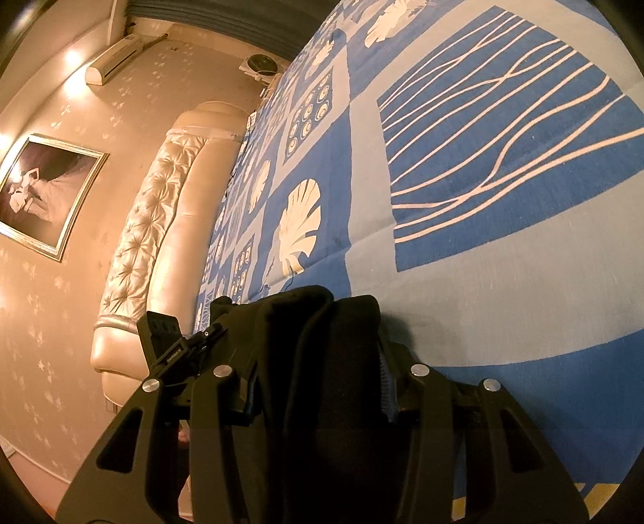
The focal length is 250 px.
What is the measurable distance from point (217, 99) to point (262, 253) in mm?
2153

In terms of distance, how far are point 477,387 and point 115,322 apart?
135.7cm

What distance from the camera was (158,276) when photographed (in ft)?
3.369

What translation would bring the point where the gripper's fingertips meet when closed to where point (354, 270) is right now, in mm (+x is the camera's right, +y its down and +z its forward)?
(18, -31, 24)

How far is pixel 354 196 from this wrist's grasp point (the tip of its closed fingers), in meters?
0.098

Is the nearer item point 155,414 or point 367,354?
point 155,414

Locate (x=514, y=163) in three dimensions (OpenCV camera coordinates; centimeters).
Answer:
(7.9, -4.0, 7.3)

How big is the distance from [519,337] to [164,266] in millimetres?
1309

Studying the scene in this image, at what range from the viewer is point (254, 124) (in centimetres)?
133.8

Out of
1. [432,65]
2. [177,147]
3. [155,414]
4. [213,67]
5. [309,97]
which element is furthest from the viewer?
[213,67]

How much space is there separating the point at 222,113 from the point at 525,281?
6.188 ft

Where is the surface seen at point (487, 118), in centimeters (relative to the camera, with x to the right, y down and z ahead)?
(8.1, -7.0, 8.6)

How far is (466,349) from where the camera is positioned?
0.259 ft

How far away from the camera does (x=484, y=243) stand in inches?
3.28

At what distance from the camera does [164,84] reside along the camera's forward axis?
1520mm

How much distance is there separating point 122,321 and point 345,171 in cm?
125.5

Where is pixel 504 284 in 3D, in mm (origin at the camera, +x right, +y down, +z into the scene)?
(66, 9, 72)

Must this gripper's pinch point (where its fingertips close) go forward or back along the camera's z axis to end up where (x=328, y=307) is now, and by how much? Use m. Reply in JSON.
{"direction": "back", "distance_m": 0.025}

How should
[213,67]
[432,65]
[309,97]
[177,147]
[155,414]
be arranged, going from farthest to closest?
[213,67]
[177,147]
[309,97]
[432,65]
[155,414]

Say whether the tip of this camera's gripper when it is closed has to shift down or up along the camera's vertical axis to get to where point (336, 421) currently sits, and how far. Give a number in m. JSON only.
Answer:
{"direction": "down", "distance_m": 0.025}

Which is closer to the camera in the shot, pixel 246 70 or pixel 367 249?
pixel 367 249

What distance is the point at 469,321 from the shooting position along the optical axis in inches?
3.21

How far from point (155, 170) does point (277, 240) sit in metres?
1.452

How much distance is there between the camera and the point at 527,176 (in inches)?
2.69

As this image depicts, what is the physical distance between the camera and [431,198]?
4.43 inches

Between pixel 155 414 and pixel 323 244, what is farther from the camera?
pixel 323 244

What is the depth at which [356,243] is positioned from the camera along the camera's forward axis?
0.158 m
